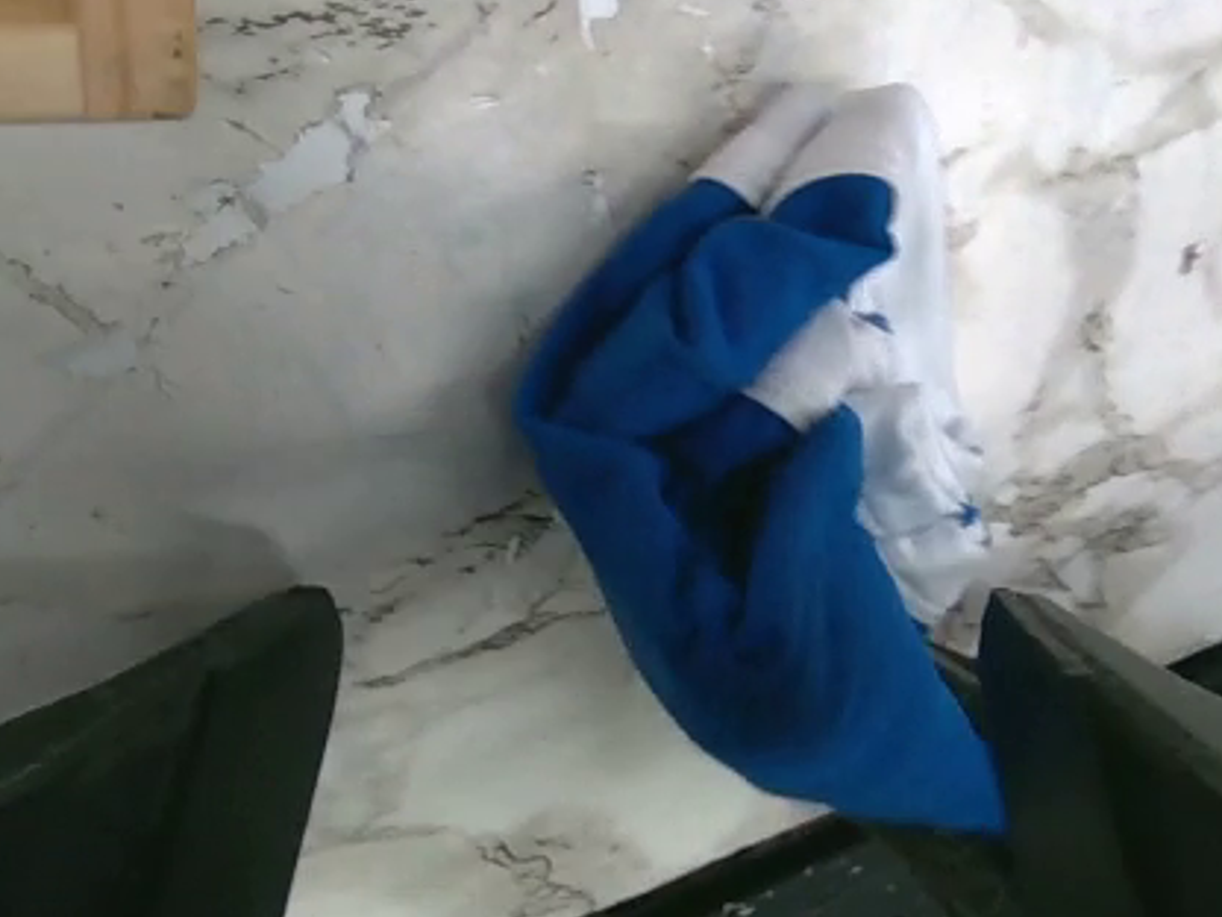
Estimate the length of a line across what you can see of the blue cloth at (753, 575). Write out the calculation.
True size ~ 8.4 cm
Endpoints: (684, 189), (792, 794)
Size in pixels = sqrt((792 - 684)**2 + (794 - 189)**2) = 615 px
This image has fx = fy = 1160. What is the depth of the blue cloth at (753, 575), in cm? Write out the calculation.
Distance = focal length * true size / size in pixels = 1160 * 8.4 / 615 = 15.8 cm
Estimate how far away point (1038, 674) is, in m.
0.122
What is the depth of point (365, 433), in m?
0.152
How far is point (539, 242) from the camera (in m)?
0.154
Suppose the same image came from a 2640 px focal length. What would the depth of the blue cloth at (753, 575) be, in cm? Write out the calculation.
Distance = focal length * true size / size in pixels = 2640 * 8.4 / 615 = 36.1 cm
